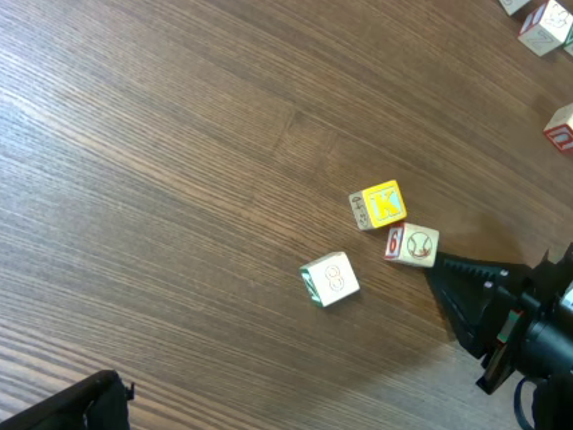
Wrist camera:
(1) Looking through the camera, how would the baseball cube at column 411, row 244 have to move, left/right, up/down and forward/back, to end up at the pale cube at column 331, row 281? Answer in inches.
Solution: left by 2.4, then down by 1.0, then back by 0.9
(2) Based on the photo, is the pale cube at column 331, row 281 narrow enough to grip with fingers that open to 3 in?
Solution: Yes
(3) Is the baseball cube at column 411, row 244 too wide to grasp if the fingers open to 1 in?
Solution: Yes
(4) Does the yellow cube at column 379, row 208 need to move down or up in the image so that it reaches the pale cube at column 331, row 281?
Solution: down
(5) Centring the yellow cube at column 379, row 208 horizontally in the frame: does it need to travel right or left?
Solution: left
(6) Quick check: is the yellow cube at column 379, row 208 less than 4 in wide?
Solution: Yes
